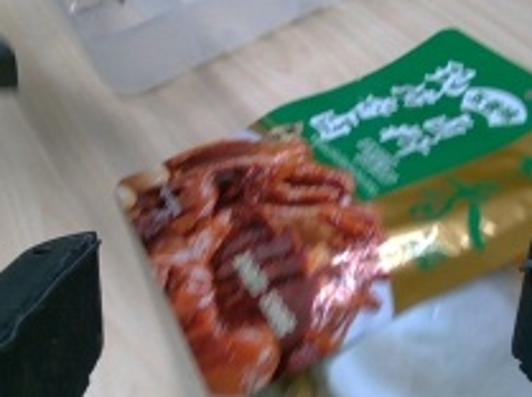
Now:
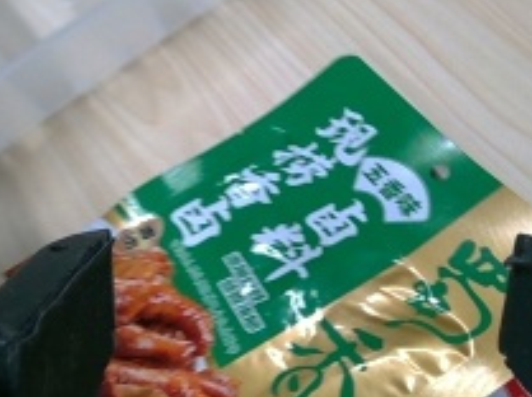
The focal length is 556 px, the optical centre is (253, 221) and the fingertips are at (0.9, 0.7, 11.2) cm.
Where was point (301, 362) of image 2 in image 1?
[432, 198]
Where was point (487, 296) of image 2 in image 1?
out of view
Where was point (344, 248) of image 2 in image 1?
[457, 139]
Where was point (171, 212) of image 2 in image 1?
[309, 119]
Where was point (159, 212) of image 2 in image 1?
[298, 119]
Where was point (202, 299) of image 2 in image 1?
[342, 166]
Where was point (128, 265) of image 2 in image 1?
[274, 150]
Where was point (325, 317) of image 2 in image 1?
[449, 176]
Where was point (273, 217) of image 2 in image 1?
[395, 122]
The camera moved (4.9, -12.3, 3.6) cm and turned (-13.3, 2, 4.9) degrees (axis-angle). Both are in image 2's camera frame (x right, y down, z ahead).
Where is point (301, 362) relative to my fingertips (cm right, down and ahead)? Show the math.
Match in image 1: (432, 198)
Lens distortion: small
Corrected for the turn = (432, 198) rotated by (13.3, -2, -4.9) degrees = (409, 51)
Parallax in y = 51 - 362 = -311 px
Pixels from centre = 51 - 221 = -170 px
Depth = (focal length * move down - pixels from centre * move ahead) / parallax = (556 * (-12.3) - (-170) * 3.6) / (-311) = (-6838.8 - (-612)) / (-311) = -6226.8 / (-311) = 20.0 cm
Right of the camera = (x - centre x) * depth / focal length = (301 - 253) * 20.0 / 556 = 1.7 cm
Down from the camera = (y - centre y) * depth / focal length = (362 - 221) * 20.0 / 556 = 5.1 cm
From the fingertips = (right, down, depth) - fingertips = (1.7, 5.1, 20.0) - (0.9, 0.7, 11.2) = (0.8, 4.4, 8.8) cm
Is that point where the fingertips would close? no
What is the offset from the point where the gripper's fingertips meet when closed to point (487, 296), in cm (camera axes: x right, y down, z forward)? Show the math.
Match in image 1: out of view, so can't triangulate
Estimated depth ≈ 20.0 cm
Right of the camera = (x - centre x) * depth / focal length = (487 - 253) * 20.0 / 556 = 8.4 cm
Down from the camera = (y - centre y) * depth / focal length = (296 - 221) * 20.0 / 556 = 2.7 cm
From the fingertips = (right, down, depth) - fingertips = (8.4, 2.7, 20.0) - (0.9, 0.7, 11.2) = (7.5, 2.0, 8.8) cm
Is that point where the fingertips would close? no
